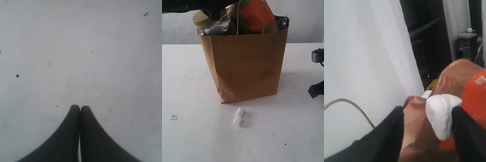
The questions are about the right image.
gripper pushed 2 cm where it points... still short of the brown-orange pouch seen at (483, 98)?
yes

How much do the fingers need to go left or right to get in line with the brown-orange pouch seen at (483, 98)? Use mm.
Probably 55 mm to the right.

